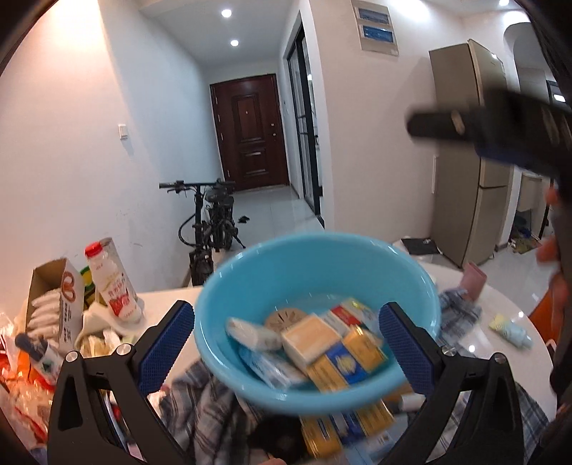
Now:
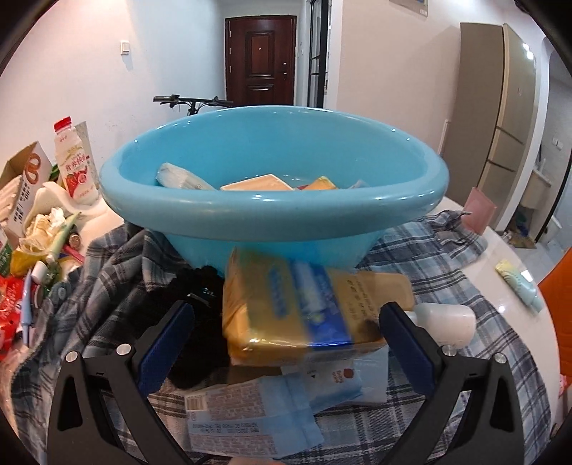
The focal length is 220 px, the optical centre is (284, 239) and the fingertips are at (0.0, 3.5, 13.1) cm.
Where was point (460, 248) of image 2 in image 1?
[458, 323]
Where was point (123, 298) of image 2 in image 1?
[230, 423]
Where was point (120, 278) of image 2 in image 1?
[224, 411]
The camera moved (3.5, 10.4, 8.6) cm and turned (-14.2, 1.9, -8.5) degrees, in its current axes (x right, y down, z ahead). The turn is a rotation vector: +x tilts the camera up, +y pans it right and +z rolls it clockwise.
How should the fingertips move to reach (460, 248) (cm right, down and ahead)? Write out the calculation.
Match in image 1: (458, 323)
Lens distortion: too large to triangulate
Depth by eye ≈ 22.7 cm
Right of the camera ≈ 23.7 cm
Down from the camera ≈ 1.3 cm
Offset = (right, down, depth) - fingertips = (23.7, 1.3, 22.7) - (0.0, 3.5, 13.1) = (23.7, -2.2, 9.6) cm
Would closing now pinch that exact spot? no
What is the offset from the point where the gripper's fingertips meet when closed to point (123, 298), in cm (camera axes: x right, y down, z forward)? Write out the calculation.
Match in image 1: (230, 423)
Lens distortion: too large to triangulate
Depth by eye ≈ 14.2 cm
Right of the camera ≈ -13.4 cm
Down from the camera ≈ 4.9 cm
Offset = (right, down, depth) - fingertips = (-13.4, 4.9, 14.2) - (0.0, 3.5, 13.1) = (-13.4, 1.4, 1.1) cm
Would closing now pinch that exact spot? no
